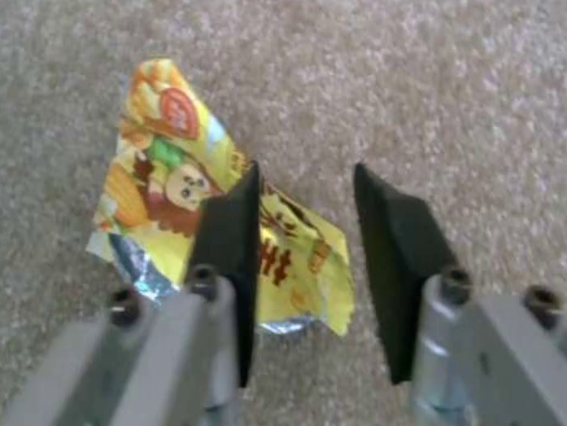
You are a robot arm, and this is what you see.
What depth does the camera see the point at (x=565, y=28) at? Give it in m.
About 0.199 metres.
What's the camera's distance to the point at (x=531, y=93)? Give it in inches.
About 7.4 inches.
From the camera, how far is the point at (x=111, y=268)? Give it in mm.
About 161 millimetres.
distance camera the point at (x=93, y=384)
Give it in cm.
About 7.0 centimetres.
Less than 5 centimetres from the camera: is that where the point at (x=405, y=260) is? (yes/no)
No.
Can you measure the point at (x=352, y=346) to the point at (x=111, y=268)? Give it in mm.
About 100 millimetres.
